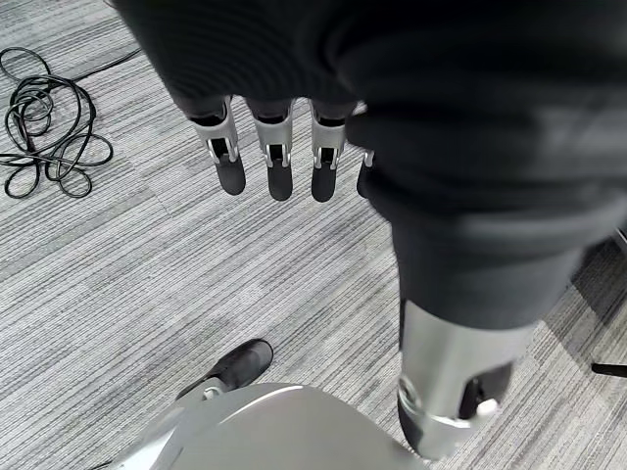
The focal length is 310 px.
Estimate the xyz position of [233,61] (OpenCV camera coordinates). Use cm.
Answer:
(-1.8, -4.1, 6.5)

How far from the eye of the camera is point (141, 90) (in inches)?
24.91

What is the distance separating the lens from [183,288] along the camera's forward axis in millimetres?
582

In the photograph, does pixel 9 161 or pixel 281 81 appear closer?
pixel 281 81

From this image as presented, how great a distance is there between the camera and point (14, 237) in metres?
0.536

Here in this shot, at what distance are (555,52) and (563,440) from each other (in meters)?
0.935

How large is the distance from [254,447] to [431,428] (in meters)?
0.094

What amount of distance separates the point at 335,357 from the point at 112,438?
0.408m

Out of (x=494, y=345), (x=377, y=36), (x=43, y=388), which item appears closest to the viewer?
(x=377, y=36)

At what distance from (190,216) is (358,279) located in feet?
1.206

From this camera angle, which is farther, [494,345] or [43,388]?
[43,388]

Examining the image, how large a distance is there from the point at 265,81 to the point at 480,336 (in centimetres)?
7.3

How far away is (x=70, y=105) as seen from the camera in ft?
1.950

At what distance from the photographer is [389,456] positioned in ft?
0.444

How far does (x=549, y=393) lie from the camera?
0.695 meters

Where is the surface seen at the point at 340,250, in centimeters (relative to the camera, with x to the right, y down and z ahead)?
(4.4, -0.9, 65.9)

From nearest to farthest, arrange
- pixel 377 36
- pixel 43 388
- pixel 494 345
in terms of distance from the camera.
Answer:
pixel 377 36
pixel 494 345
pixel 43 388

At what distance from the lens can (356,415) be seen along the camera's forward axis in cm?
16.3

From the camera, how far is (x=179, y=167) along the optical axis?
0.622m

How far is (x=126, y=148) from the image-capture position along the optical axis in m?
0.606

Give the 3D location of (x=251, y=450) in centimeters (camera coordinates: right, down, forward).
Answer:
(-3.2, 9.1, 14.2)

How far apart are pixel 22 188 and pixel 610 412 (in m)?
1.368

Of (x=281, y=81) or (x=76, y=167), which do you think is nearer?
(x=281, y=81)
